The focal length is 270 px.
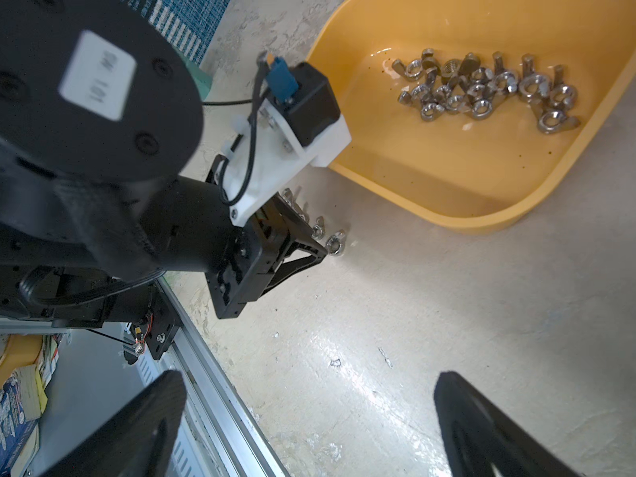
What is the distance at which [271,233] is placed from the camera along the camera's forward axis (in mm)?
175

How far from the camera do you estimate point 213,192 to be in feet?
0.549

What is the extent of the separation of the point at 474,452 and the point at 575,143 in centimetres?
15.3

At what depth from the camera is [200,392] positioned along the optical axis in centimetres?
34.9

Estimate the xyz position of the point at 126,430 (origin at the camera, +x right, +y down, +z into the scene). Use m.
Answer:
(-0.049, 0.046, 0.067)

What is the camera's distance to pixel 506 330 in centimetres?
19.7

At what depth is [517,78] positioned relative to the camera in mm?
225

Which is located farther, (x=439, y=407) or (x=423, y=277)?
(x=423, y=277)

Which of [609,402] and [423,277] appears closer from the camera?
[609,402]

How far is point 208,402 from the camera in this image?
33.8 cm

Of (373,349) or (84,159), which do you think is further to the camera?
(373,349)

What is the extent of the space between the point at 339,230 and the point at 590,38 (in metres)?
0.229

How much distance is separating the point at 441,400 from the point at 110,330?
0.600m

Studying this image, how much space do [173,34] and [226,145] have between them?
61.0cm

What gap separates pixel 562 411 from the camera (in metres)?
0.173

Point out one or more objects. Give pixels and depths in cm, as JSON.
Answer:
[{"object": "yellow box", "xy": [468, 222], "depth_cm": 16.5}]

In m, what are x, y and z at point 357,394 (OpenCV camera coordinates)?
(0.035, 0.130, 0.242)

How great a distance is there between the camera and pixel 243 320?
0.338m
